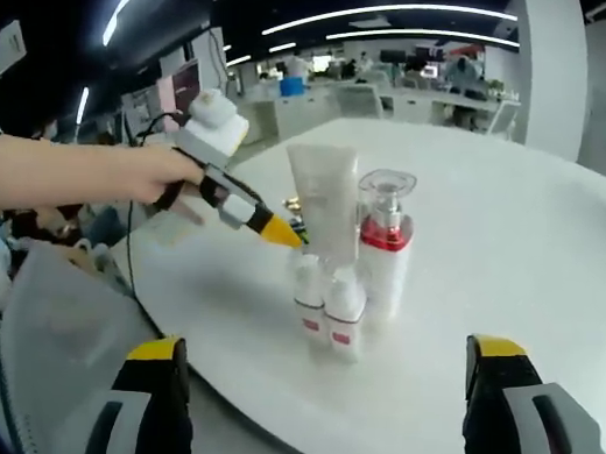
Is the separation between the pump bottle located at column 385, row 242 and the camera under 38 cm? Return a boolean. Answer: true
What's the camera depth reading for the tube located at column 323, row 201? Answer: That's 20.2 cm.
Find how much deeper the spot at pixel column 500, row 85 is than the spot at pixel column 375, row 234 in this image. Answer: Close to 286.4 cm.
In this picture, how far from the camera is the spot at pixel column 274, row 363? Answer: Looks like 23.1 cm.
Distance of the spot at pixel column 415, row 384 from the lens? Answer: That's 18.1 cm.
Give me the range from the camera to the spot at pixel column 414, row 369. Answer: It's 19.5 cm away.
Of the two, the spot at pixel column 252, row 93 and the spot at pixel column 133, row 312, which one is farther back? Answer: The spot at pixel column 252, row 93 lies farther out.
